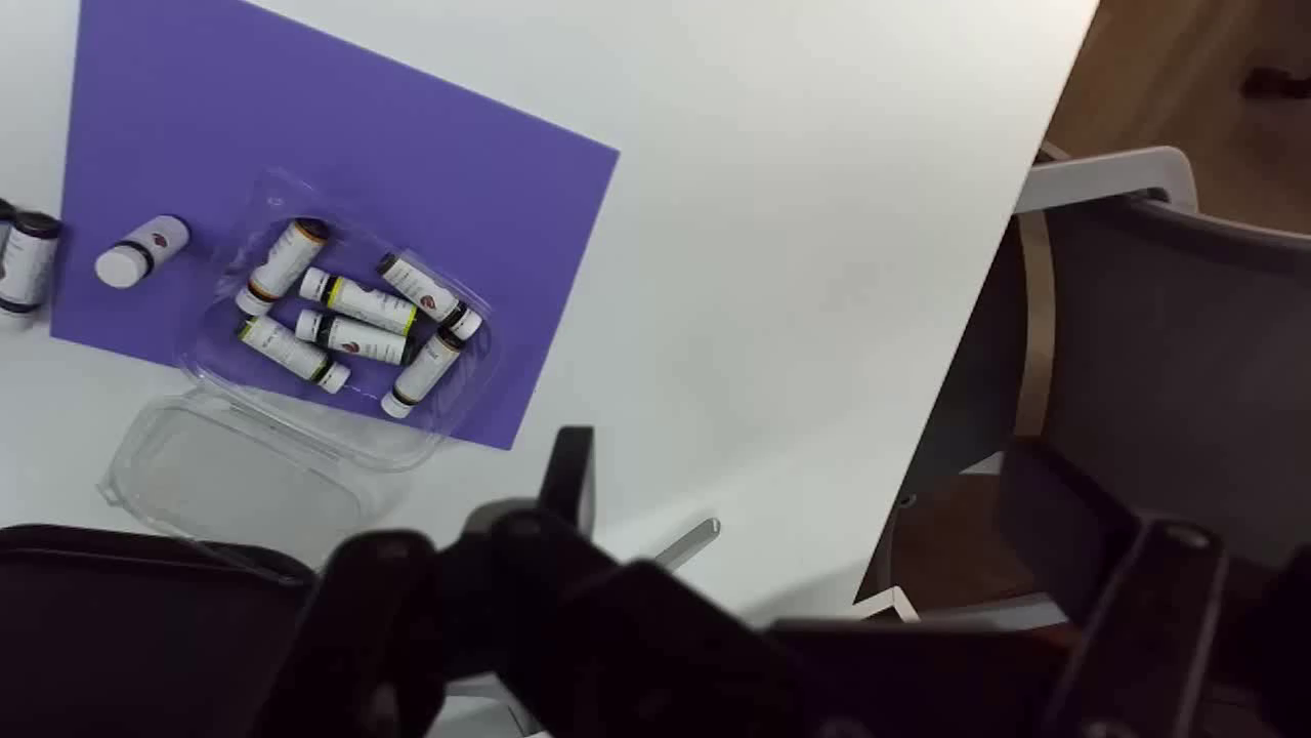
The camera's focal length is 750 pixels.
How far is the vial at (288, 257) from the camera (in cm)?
52.1
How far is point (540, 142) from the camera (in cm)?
51.6
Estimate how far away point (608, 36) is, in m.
0.49
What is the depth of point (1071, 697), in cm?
7.4
